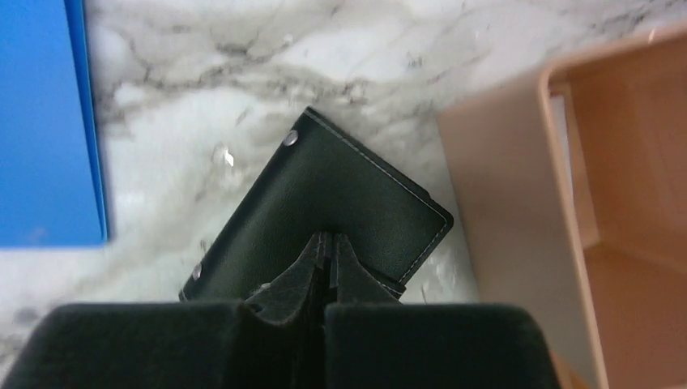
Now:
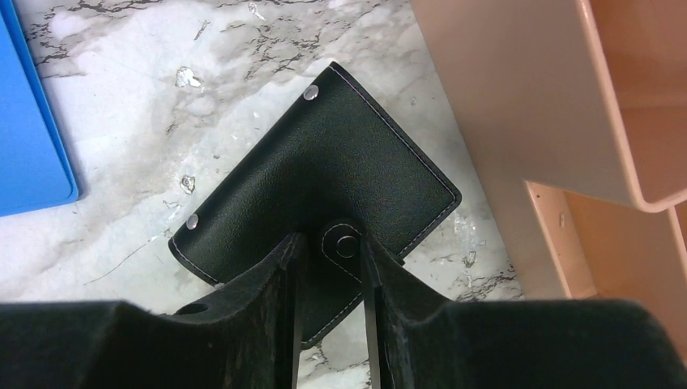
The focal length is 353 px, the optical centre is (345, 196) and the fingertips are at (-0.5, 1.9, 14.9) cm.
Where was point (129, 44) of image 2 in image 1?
[178, 119]
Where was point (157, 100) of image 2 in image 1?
[192, 170]
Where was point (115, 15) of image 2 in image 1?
[171, 95]
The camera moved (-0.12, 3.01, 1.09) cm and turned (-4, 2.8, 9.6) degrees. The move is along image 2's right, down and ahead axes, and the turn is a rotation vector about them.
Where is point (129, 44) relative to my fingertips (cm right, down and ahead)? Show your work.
Match in image 1: (178, 119)
Lens distortion: small
Without the rotation = (178, 119) rotated by (4, -2.8, -9.6) degrees = (140, 122)
Disparity in y = 122 − 44 = 78 px
Pixels from centre = 122 − 196 = -74 px
Depth = (focal length × move down − pixels from centre × move ahead) ÷ disparity = (353 × 3.01 − (-74) × 1.09) ÷ 78 = (1062.53 − (-80.66)) ÷ 78 = 1143.19 ÷ 78 = 14.7 cm
Right of the camera ≈ -9.2 cm
Down from the camera ≈ -6.4 cm
Offset = (right, down, depth) − fingertips = (-9.2, -6.4, 14.7) − (-0.5, 1.9, 14.9) = (-8.7, -8.3, -0.2) cm
Between the fingers? no
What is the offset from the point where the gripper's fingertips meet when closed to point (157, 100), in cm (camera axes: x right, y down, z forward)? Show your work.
Match in image 1: (192, 170)
Lens distortion: small
Without the rotation = (192, 170) rotated by (4, -2.8, -9.6) degrees = (166, 172)
Disparity in y = 172 − 100 = 72 px
Pixels from centre = 172 − 196 = -24 px
Depth = (focal length × move down − pixels from centre × move ahead) ÷ disparity = (353 × 3.01 − (-24) × 1.09) ÷ 72 = (1062.53 − (-26.16)) ÷ 72 = 1088.69 ÷ 72 = 15.1 cm
Right of the camera = (x − centre x) × depth ÷ focal length = (157 − 345) × 15.1 ÷ 353 = -8.0 cm
Down from the camera = (y − centre y) × depth ÷ focal length = (100 − 196) × 15.1 ÷ 353 = -4.1 cm
Offset = (right, down, depth) − fingertips = (-8.0, -4.1, 15.1) − (-0.5, 1.9, 14.9) = (-7.5, -6.0, 0.2) cm
Between the fingers? no
